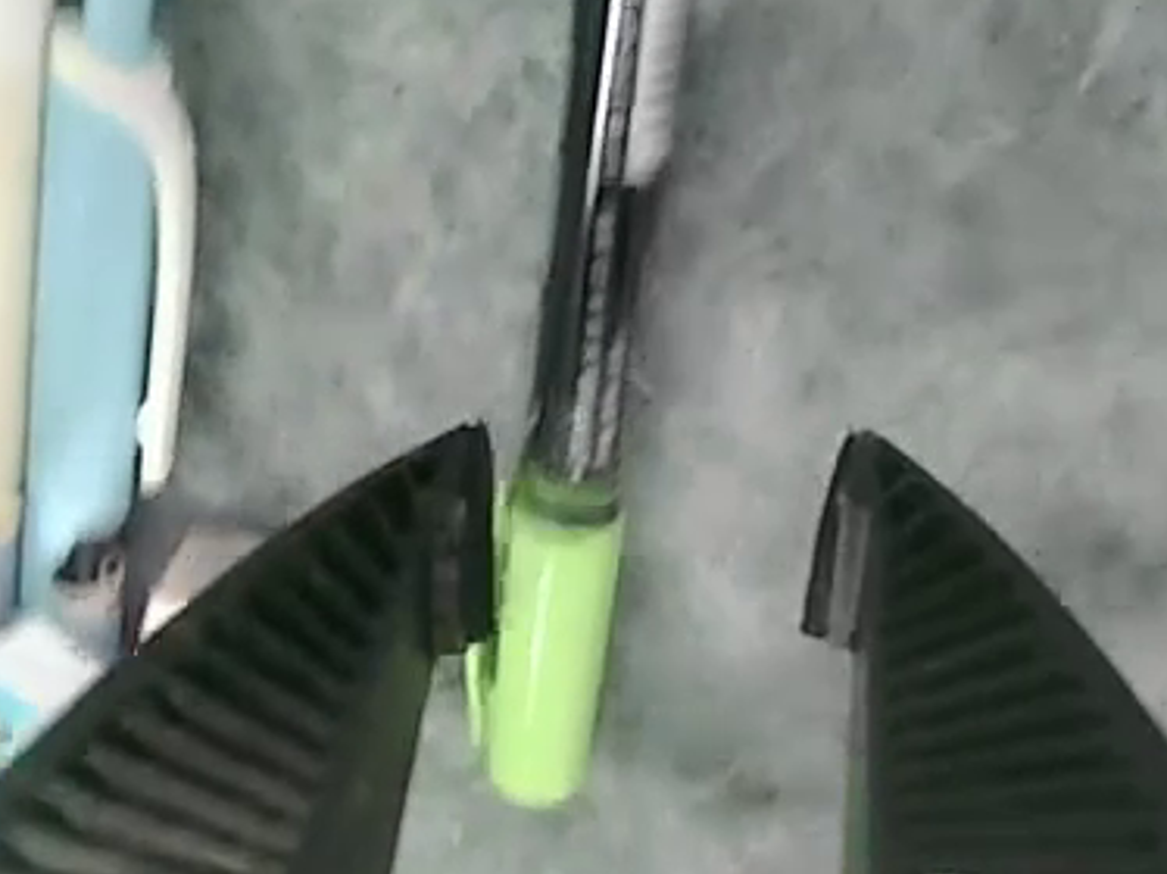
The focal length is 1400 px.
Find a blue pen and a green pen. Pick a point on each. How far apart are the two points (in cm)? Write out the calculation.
Blue pen: pixel (120, 185), depth ≈ 13.4 cm
Green pen: pixel (535, 678), depth ≈ 15.2 cm
Offset in the image plane ≈ 6.5 cm
Depth offset = 15.2 − 13.4 = 1.8 cm
Straight-line distance = √(offset in the image plane² + depth offset²) = √(6.5² + 1.8²) = 6.7 cm
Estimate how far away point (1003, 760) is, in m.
0.091
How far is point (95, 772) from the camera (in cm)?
8.8
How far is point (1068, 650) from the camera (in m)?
0.102
